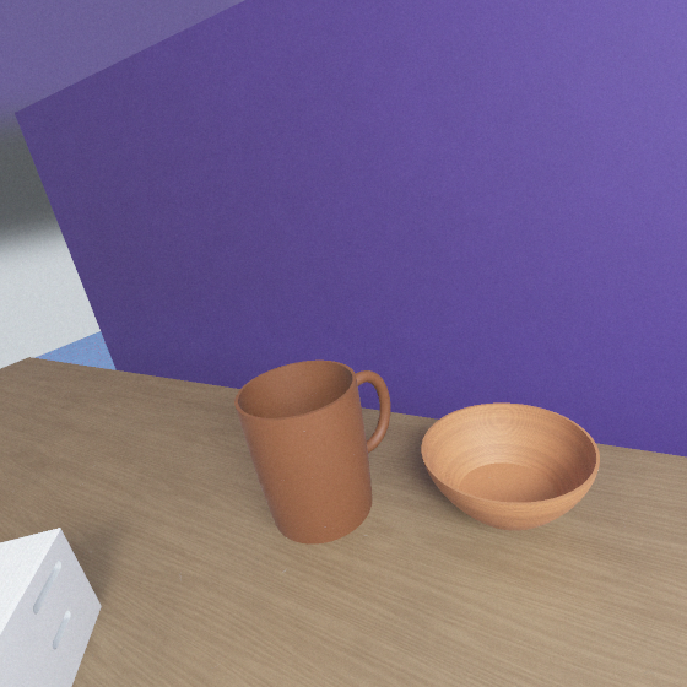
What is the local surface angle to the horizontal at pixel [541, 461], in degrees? 52
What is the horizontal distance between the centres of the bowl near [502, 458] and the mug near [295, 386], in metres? 0.146
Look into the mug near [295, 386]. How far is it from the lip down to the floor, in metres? 0.104
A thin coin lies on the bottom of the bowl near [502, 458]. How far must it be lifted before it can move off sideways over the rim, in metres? 0.043
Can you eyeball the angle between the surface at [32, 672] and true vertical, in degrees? 0
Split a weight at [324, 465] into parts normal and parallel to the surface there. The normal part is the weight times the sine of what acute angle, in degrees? 1
